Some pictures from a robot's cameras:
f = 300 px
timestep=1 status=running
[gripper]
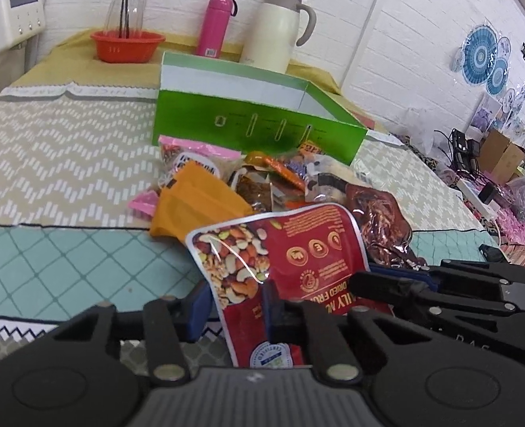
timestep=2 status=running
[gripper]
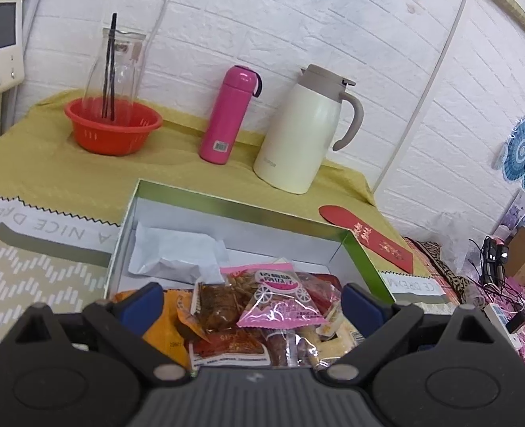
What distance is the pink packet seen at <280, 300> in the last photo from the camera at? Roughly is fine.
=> 250 millimetres
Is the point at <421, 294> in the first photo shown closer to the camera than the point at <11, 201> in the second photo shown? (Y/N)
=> Y
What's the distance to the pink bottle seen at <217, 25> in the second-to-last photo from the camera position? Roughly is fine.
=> 631 millimetres
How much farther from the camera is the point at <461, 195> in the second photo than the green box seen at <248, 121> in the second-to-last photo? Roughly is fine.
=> 583 millimetres
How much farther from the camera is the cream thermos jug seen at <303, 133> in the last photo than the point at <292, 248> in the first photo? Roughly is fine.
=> 367 millimetres
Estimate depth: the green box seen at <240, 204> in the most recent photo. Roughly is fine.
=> 334 millimetres
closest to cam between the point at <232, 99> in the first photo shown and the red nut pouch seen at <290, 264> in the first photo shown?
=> the red nut pouch seen at <290, 264> in the first photo shown
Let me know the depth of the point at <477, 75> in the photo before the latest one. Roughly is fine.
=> 1019 millimetres
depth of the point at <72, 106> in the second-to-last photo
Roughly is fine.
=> 339 millimetres
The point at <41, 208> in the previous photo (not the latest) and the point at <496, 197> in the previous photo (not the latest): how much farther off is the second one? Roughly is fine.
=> 757 millimetres
